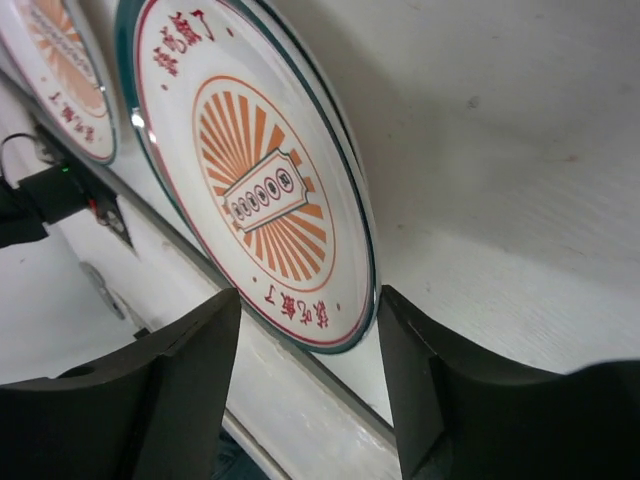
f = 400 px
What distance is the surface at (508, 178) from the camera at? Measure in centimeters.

12 centimeters.

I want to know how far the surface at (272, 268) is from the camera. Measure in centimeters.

23 centimeters.

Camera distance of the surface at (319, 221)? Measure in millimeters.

178 millimeters.

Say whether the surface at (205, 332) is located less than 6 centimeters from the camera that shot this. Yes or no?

No.

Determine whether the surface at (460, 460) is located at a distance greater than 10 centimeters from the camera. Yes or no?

No.

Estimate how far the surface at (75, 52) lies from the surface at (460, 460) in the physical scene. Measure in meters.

0.36 meters.

